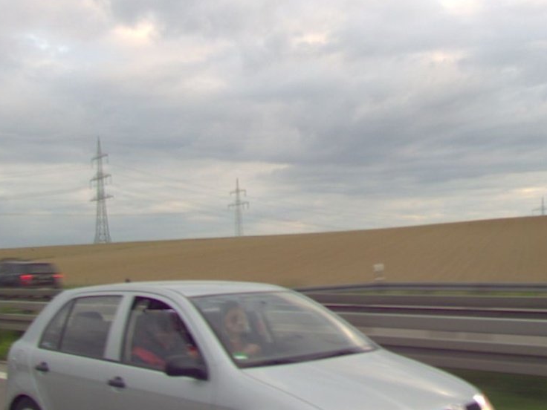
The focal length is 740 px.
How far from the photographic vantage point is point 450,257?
76601 millimetres

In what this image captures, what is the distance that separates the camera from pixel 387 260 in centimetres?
7924

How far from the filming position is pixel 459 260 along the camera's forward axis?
2892 inches

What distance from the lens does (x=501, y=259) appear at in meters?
70.5

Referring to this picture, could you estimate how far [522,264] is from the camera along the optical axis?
64.7 meters

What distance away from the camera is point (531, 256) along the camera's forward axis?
232 feet
